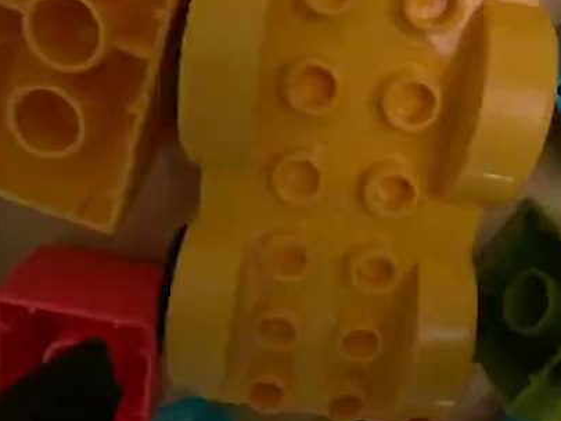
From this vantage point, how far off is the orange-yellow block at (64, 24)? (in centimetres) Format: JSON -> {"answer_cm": 9.1}
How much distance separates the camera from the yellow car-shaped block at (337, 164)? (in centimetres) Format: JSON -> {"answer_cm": 8.9}
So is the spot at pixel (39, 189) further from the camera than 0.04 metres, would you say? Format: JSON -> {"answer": true}
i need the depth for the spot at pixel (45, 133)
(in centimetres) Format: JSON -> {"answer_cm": 9.8}
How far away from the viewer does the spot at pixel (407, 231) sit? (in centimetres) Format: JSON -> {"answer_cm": 9.3}
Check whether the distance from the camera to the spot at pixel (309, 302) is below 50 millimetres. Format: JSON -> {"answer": false}
